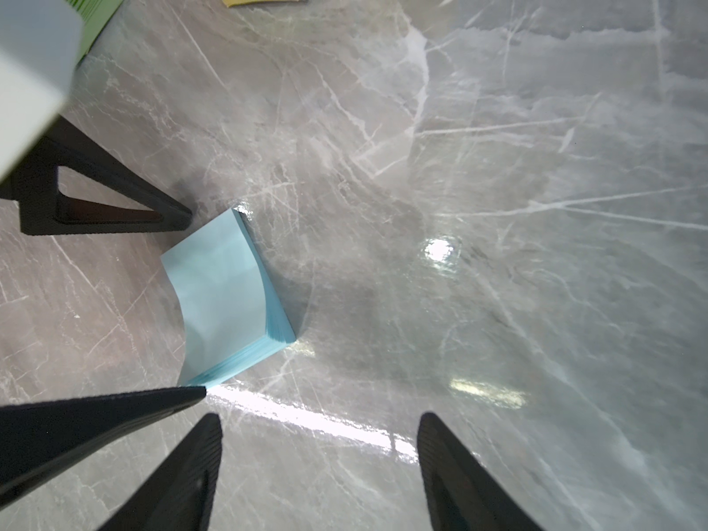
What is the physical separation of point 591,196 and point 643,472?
0.361 feet

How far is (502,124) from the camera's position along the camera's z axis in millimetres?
150

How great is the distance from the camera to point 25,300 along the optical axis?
0.18 m

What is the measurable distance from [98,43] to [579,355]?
32.5 cm

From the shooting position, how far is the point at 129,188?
0.428 ft

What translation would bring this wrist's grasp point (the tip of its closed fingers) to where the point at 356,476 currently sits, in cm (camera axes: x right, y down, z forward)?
(1.1, 5.1, 5.9)

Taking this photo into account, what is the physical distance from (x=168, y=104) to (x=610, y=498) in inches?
11.51

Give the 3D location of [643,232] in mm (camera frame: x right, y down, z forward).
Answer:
(122, -13, 143)

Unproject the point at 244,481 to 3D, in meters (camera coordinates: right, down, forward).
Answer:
(-0.061, 0.112, 0.161)

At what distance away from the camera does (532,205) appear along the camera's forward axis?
0.15m

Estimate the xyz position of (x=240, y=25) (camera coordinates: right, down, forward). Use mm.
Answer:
(-68, -132, 167)

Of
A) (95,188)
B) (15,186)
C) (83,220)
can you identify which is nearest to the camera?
(15,186)

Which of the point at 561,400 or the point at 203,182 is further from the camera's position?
the point at 203,182

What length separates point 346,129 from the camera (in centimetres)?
15.8

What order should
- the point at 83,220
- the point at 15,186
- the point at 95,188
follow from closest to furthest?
the point at 15,186 → the point at 83,220 → the point at 95,188

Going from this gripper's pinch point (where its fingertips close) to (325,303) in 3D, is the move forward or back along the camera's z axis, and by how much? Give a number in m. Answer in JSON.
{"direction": "forward", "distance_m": 0.062}

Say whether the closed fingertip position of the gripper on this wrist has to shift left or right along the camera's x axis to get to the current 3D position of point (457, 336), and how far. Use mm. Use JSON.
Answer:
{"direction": "right", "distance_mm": 59}

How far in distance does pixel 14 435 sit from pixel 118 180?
0.326 feet

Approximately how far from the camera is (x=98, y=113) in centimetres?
17.8

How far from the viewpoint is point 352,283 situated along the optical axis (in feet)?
0.51

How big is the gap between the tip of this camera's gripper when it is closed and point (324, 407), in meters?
0.07

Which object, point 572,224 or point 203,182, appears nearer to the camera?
point 572,224

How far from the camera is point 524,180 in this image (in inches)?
5.83

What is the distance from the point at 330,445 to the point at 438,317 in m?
0.08

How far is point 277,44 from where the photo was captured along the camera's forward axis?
16.4 cm

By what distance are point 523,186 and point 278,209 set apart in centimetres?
12.1
